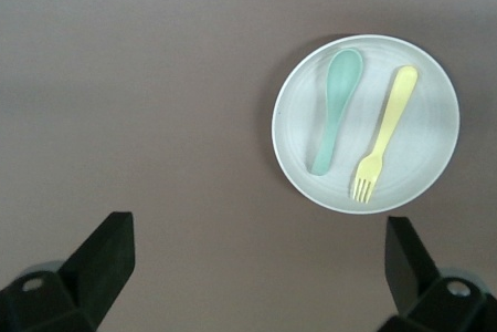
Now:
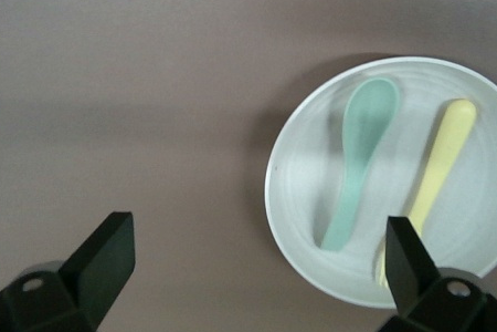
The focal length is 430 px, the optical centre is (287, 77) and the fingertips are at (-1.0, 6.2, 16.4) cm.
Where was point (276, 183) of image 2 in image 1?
[280, 125]
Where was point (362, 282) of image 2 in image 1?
[341, 198]
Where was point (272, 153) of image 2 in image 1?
[276, 103]
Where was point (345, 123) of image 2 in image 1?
[326, 82]
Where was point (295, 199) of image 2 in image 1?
[292, 137]
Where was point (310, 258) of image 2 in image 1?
[305, 180]
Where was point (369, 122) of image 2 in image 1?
[343, 82]
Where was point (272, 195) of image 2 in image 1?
[277, 133]
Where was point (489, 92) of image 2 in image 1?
[425, 60]
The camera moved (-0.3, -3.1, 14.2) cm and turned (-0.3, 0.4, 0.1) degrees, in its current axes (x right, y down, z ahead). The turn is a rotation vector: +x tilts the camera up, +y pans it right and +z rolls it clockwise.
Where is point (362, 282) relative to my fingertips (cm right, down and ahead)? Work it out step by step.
Same point in image 1: (341, 198)
Lens distortion: small
Without the rotation = (341, 198) rotated by (0.3, -0.4, -0.1) degrees = (338, 195)
Parallax in y = 195 - 282 = -87 px
Pixels from centre = 195 - 77 = 118 px
Depth = (focal length · move down - pixels from centre · move ahead) / parallax = (430 · (-3.1) - 118 · 14.2) / (-87) = (-1333 - 1675.6) / (-87) = -3008.6 / (-87) = 34.6 cm
Right of the camera = (x - centre x) · depth / focal length = (362 - 287) · 34.6 / 430 = 6.0 cm
Down from the camera = (y - centre y) · depth / focal length = (282 - 77) · 34.6 / 430 = 16.5 cm
Offset = (right, down, depth) - fingertips = (6.0, 16.5, 34.6) - (-1.0, 6.2, 16.4) = (7.0, 10.3, 18.2) cm
Between the fingers? no
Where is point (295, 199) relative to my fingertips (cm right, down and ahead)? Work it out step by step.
Same point in image 1: (292, 137)
Lens distortion: small
Without the rotation = (292, 137) rotated by (0.3, -0.4, -0.1) degrees = (289, 135)
Parallax in y = 135 - 199 = -64 px
Pixels from centre = 135 - 77 = 58 px
Depth = (focal length · move down - pixels from centre · move ahead) / parallax = (430 · (-3.1) - 58 · 14.2) / (-64) = (-1333 - 823.6) / (-64) = -2156.6 / (-64) = 33.7 cm
Right of the camera = (x - centre x) · depth / focal length = (295 - 287) · 33.7 / 430 = 0.6 cm
Down from the camera = (y - centre y) · depth / focal length = (199 - 77) · 33.7 / 430 = 9.6 cm
Offset = (right, down, depth) - fingertips = (0.6, 9.6, 33.7) - (-1.0, 6.2, 16.4) = (1.6, 3.4, 17.3) cm
Between the fingers? no
